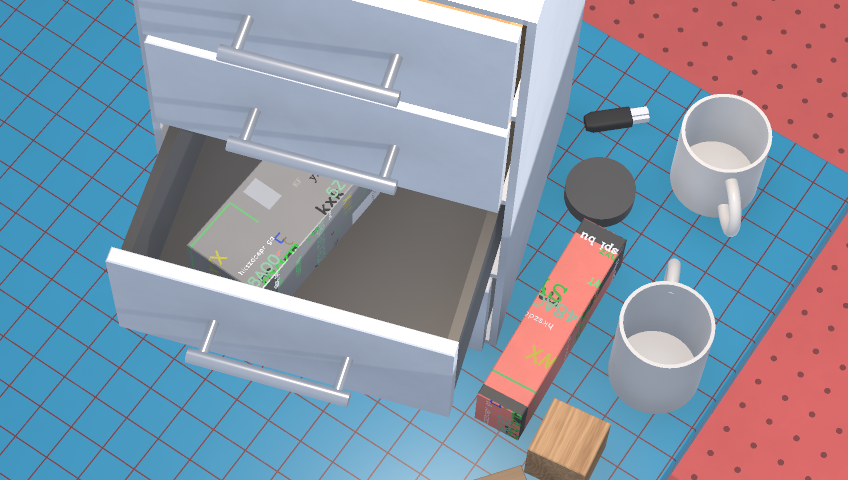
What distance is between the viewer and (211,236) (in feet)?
5.542

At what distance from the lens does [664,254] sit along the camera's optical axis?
190.9 centimetres

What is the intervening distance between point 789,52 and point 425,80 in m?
1.588

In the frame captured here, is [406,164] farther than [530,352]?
No

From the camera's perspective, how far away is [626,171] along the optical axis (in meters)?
1.927

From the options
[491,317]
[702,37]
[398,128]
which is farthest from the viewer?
[702,37]

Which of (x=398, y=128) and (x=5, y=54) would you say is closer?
(x=398, y=128)

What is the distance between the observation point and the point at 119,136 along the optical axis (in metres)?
1.946

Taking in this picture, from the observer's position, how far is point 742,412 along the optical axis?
2.786 metres

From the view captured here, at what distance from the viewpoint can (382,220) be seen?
177.2 cm

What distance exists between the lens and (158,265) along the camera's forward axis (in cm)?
162.9

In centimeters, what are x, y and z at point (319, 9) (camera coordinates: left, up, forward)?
(6.7, 14.7, 147.3)

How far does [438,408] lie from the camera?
1.691 m

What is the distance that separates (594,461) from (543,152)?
0.244 metres

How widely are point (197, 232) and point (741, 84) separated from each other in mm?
1379

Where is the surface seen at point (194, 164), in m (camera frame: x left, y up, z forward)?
(0.177, 0.058, 1.787)

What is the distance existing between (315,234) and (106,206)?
0.281 metres
